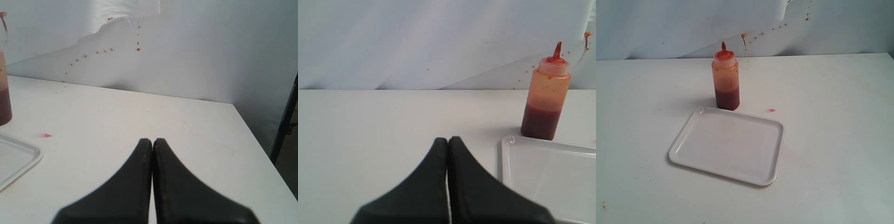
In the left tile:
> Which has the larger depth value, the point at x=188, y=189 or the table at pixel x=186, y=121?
the table at pixel x=186, y=121
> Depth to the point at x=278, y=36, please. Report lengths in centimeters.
It's roughly 67.4 cm from the lens.
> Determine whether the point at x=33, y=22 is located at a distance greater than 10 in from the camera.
Yep
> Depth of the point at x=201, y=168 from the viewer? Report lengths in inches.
17.6 in or so.
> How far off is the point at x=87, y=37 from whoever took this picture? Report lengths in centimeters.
Depth: 68.4 cm.
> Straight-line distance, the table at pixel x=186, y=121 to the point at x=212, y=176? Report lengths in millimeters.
That's roughly 204 mm.
